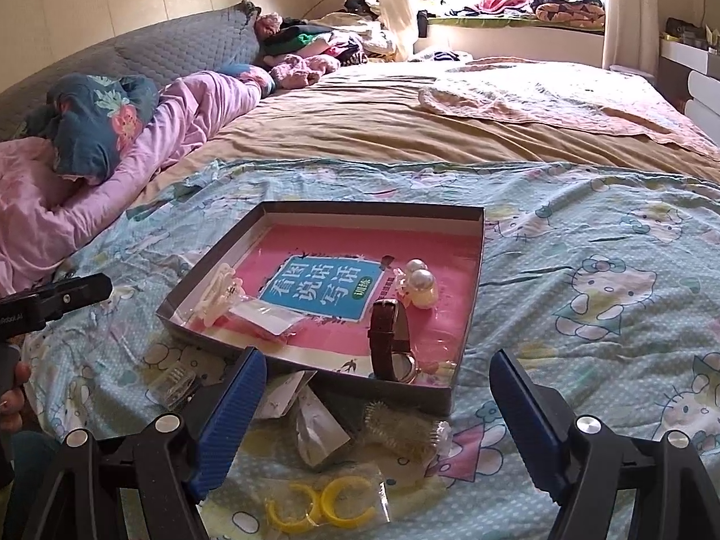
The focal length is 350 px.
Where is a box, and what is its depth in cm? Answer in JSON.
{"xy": [338, 255], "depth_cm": 39.6}
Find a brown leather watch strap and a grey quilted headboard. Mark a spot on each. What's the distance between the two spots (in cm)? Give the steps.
Brown leather watch strap: at (388, 332), depth ≈ 21.9 cm
Grey quilted headboard: at (171, 48), depth ≈ 133.2 cm
Offset across the image ≈ 160.7 cm
Depth offset = 133.2 - 21.9 = 111.3 cm
Distance = sqrt(offset across the image^2 + depth offset^2) = sqrt(160.7^2 + 111.3^2) = 195.5 cm
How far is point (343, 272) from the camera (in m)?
0.367
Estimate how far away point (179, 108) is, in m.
0.865
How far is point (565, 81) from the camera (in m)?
0.969
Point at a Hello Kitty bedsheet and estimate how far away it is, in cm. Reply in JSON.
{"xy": [664, 301], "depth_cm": 24.9}
